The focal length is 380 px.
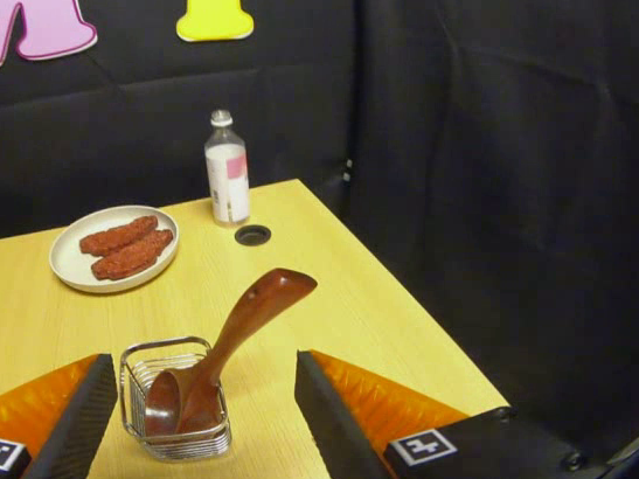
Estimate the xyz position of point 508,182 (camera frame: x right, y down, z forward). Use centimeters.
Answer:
(38.9, -10.9, 67.7)

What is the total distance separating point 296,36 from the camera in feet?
2.396

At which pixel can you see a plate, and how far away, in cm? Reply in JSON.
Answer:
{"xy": [112, 248], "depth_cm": 50.6}

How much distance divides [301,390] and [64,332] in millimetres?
386

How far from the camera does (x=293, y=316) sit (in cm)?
44.5

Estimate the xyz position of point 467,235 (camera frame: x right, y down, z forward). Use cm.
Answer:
(33.7, -0.1, 79.6)

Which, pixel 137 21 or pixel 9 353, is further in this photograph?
pixel 137 21

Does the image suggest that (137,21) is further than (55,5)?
Yes

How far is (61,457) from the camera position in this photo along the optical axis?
6.5 cm

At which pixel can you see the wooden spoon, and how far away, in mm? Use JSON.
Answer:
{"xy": [226, 345], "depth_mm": 209}

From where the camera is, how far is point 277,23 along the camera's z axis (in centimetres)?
68.6

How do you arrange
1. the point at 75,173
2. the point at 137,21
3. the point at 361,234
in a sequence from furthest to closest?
the point at 361,234 > the point at 75,173 > the point at 137,21

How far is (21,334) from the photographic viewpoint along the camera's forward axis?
353 millimetres

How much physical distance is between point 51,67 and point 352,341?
69.6 centimetres

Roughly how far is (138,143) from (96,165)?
0.101 meters

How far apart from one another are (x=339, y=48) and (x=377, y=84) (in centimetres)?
13.8

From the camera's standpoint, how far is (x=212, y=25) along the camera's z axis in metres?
0.607

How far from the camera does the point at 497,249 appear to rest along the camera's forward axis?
74.1cm

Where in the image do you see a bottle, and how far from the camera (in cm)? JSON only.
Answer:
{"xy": [226, 169], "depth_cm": 53.7}

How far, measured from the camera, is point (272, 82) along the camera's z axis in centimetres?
75.7

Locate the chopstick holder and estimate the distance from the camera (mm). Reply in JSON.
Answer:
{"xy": [189, 446], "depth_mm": 240}
